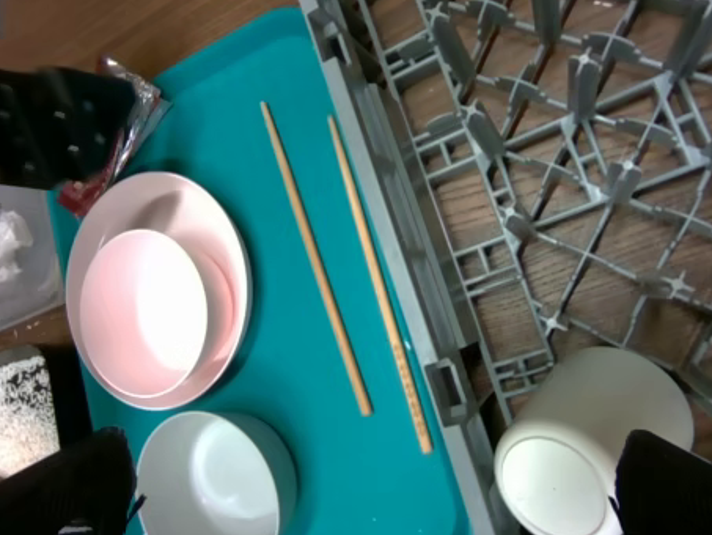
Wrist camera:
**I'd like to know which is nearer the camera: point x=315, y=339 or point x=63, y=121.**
point x=63, y=121

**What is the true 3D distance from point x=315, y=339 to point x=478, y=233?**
about 137 millimetres

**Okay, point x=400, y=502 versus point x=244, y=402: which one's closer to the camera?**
point x=400, y=502

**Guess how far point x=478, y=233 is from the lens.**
about 325 millimetres

